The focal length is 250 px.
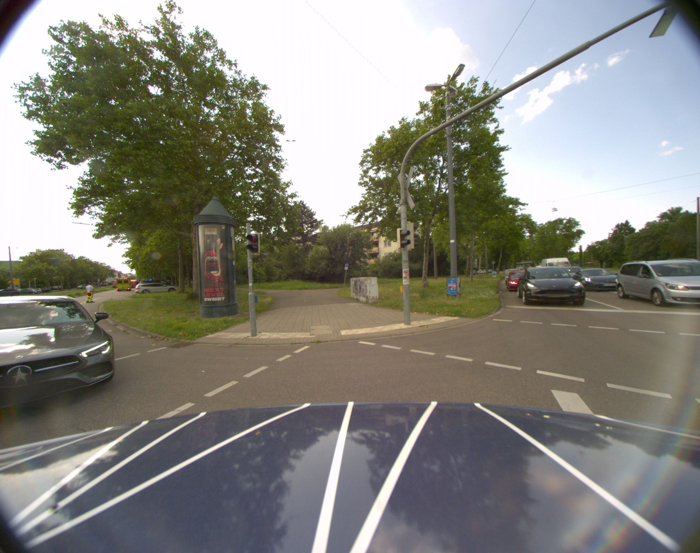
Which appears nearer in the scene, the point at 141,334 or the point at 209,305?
the point at 141,334

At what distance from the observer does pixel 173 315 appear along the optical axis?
11.7 m

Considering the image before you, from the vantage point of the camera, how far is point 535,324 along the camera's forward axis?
7.39m

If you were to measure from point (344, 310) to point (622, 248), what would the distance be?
9095 cm

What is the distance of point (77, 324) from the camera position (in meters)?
4.29

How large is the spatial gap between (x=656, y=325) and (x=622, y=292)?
580 centimetres

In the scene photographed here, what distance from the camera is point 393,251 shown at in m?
56.3

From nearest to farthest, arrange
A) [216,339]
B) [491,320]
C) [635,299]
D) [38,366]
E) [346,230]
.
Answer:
[38,366] → [216,339] → [491,320] → [635,299] → [346,230]

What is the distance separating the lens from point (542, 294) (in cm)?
968

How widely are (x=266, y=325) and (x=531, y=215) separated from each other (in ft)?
142

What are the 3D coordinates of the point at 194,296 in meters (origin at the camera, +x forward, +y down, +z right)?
(16.27, 1.12, -10.41)

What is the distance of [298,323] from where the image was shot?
9349 millimetres

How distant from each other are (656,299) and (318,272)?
29.7 meters

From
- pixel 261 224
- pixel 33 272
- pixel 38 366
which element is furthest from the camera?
pixel 33 272

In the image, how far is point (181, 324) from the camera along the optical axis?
9215 millimetres

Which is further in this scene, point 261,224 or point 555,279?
point 261,224

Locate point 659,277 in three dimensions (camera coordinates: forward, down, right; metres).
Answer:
(8.71, -0.05, 10.93)

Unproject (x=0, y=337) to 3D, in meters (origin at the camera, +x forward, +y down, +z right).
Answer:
(4.25, 1.01, -6.07)

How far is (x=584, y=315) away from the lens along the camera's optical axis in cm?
836

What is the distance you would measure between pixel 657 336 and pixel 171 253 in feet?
142

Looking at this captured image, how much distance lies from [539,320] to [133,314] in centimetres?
1787

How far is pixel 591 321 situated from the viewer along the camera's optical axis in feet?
24.5

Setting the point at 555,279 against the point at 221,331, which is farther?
the point at 555,279
